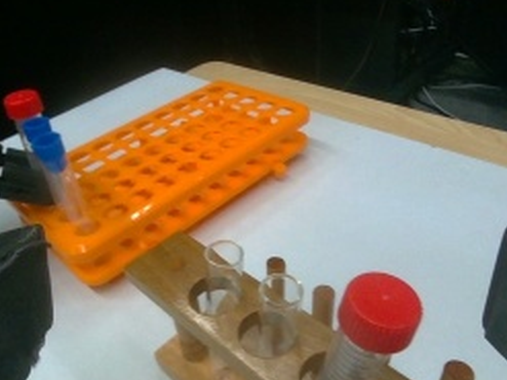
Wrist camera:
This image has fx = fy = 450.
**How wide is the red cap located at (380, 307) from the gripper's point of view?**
1.9 cm

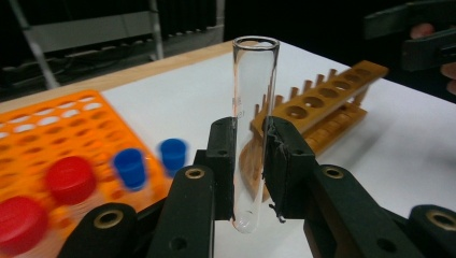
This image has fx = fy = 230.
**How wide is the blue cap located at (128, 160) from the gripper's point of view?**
1.3 cm

